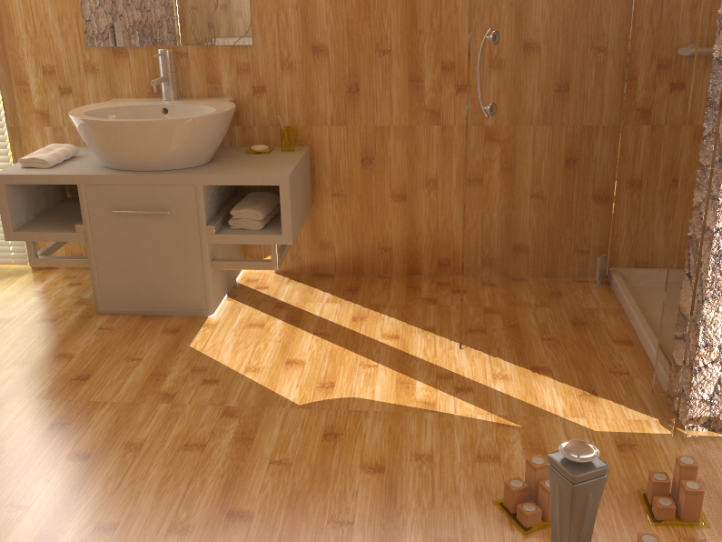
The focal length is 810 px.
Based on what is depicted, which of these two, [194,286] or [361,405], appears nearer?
[361,405]

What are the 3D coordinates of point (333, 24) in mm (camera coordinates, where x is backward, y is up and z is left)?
(-3206, 979, 109)

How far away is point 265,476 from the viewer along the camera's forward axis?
2.16 m

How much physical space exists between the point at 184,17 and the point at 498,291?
5.45 feet

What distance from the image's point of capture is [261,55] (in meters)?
3.27

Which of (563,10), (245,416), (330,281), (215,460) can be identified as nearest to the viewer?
(215,460)

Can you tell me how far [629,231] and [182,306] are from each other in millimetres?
1870

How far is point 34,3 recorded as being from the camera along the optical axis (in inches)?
129

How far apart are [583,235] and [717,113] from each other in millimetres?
1242

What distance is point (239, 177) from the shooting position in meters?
2.95

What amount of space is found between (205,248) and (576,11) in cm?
158

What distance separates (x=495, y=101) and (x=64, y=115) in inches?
75.0

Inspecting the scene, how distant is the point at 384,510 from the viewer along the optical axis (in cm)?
202

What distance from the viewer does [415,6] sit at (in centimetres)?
315

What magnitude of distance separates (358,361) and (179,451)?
0.74 meters

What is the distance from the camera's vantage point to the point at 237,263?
10.2 ft

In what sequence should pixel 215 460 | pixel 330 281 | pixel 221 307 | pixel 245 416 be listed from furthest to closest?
pixel 330 281
pixel 221 307
pixel 245 416
pixel 215 460

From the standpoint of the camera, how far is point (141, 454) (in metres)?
2.27

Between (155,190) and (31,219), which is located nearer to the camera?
(155,190)

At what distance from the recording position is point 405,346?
2889mm

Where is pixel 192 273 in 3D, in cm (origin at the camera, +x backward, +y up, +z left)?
(-310, -1, 65)

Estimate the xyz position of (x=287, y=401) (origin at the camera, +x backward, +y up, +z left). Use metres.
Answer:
(-2.53, -0.41, 0.23)
